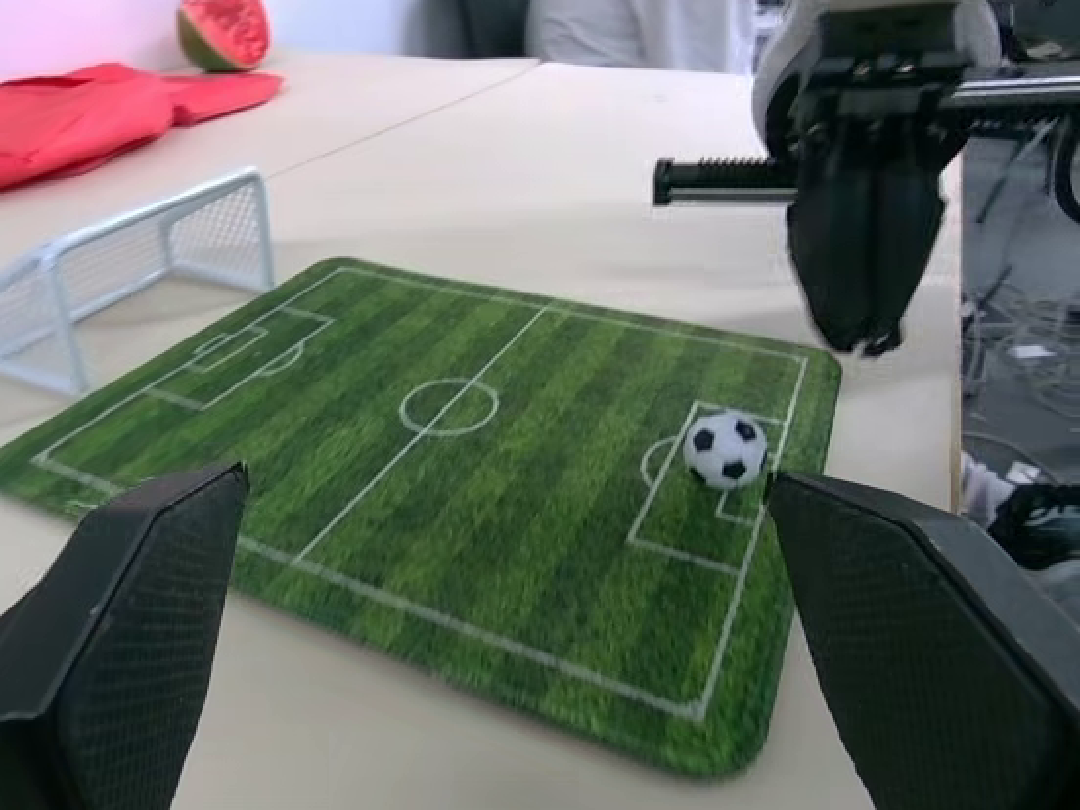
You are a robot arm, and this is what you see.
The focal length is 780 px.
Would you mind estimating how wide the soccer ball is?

21 millimetres

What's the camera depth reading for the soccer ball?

206 millimetres

